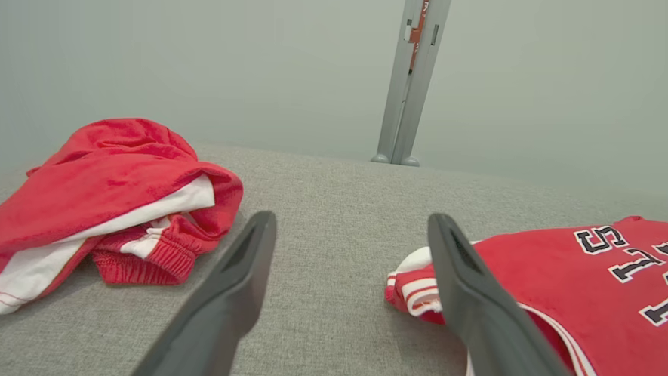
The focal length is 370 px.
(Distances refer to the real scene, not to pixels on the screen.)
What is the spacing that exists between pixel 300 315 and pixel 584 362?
0.521 feet

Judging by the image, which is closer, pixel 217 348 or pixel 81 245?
pixel 217 348

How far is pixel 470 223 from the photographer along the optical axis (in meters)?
0.335

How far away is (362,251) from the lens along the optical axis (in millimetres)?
283

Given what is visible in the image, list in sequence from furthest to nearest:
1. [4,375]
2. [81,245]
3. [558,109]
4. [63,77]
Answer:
[558,109]
[63,77]
[81,245]
[4,375]

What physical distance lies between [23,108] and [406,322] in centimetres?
81.8

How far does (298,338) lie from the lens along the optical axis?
0.212 m

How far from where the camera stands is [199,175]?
0.819 feet

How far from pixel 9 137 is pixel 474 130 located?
925mm

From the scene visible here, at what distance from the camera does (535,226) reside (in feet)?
1.131

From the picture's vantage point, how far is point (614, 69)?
2.298 ft

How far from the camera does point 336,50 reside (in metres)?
0.672

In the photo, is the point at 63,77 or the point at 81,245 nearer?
the point at 81,245

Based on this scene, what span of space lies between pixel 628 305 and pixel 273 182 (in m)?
0.292

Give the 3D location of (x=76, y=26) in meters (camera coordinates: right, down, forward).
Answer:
(-0.438, -0.275, 0.632)

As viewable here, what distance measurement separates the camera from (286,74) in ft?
2.263

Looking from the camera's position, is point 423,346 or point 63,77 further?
point 63,77

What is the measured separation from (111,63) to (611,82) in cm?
94.3

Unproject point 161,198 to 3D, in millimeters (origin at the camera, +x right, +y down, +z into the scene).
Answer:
(-107, 7, 229)

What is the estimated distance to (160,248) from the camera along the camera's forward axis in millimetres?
217

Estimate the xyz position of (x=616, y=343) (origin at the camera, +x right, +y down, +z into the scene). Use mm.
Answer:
(159, 87, 198)

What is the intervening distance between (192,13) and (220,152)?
0.346 m

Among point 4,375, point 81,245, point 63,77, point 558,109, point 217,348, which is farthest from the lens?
point 558,109
